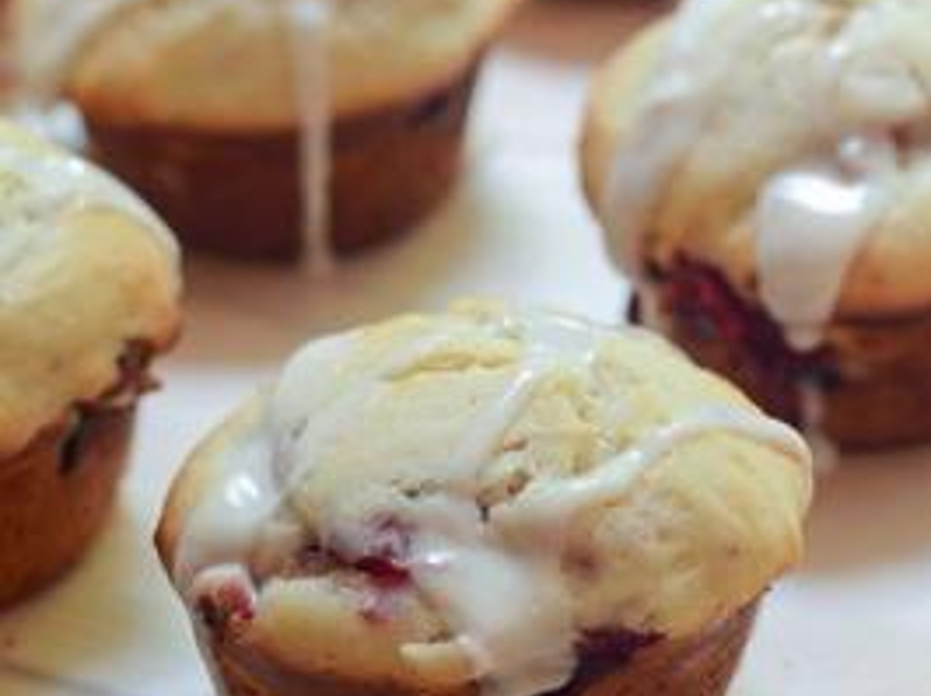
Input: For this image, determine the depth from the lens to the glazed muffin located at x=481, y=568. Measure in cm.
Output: It's roughly 42.2 centimetres from the lens.
